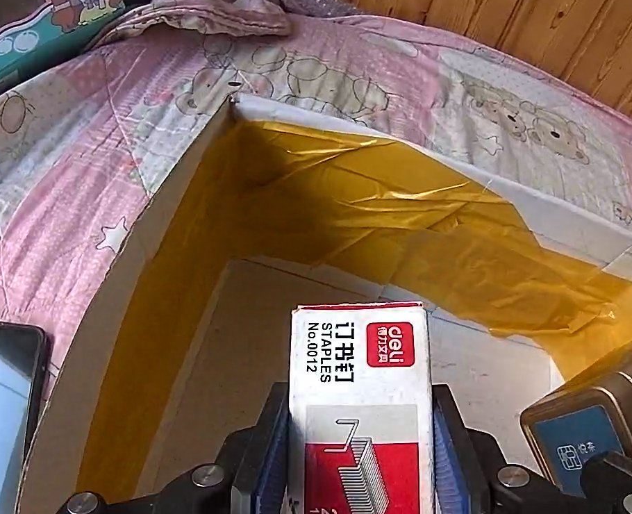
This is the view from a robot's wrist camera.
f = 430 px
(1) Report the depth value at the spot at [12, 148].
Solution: Roughly 0.275 metres.
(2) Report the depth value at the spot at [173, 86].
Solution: Roughly 0.343 metres.
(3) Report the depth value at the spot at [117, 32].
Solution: Roughly 0.320 metres.
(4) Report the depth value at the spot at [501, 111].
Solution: Roughly 0.401 metres.
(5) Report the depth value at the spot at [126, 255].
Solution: Roughly 0.120 metres.
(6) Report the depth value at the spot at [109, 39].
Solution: Roughly 0.320 metres.
